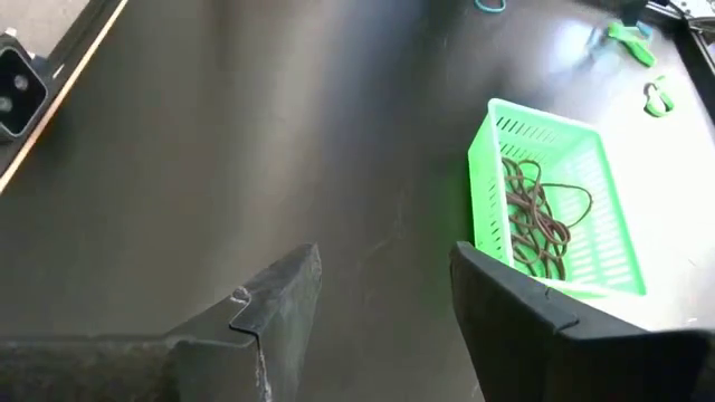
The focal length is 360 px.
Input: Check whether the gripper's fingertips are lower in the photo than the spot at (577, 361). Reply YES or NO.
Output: NO.
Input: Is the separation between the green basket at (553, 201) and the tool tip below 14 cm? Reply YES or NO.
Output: NO.
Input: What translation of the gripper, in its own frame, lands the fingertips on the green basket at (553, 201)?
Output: 16.5 cm to the right; 5.8 cm down; 20.8 cm forward.
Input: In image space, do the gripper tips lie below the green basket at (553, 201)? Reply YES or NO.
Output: YES.
